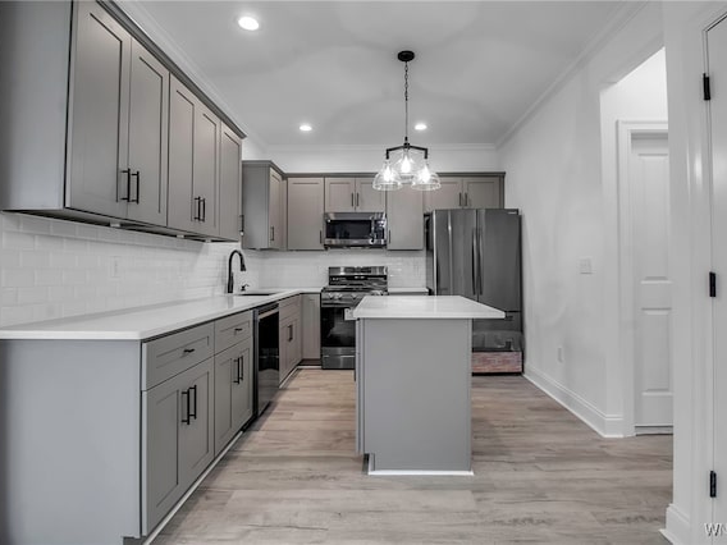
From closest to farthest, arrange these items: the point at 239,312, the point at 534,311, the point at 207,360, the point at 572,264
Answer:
the point at 207,360 < the point at 239,312 < the point at 572,264 < the point at 534,311

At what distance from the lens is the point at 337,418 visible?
297cm

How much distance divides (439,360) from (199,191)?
1913 millimetres

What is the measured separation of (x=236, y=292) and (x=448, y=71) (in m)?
2.90

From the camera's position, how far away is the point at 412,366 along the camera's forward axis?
2149 millimetres

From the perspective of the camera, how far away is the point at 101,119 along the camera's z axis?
1695mm

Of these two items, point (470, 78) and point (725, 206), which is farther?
point (470, 78)

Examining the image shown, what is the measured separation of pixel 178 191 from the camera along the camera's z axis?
7.73 ft

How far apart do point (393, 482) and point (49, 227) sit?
6.89ft

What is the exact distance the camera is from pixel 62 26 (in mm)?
1534

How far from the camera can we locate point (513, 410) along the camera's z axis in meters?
3.10

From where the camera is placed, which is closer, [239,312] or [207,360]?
[207,360]

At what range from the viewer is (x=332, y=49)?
2.77 meters

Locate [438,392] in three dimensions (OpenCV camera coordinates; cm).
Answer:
(42, 67, 214)

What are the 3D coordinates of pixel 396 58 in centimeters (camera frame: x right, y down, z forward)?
(24, -159, 286)

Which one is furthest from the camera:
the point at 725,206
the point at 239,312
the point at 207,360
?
the point at 239,312

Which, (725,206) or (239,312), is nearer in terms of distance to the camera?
(725,206)

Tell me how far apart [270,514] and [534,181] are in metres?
3.60

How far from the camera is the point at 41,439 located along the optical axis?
1.52 meters

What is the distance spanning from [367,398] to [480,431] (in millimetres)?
1040

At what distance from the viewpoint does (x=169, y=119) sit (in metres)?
2.25

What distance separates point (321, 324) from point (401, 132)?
7.93ft

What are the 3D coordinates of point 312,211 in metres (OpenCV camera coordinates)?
(-0.64, -0.77, 4.89)
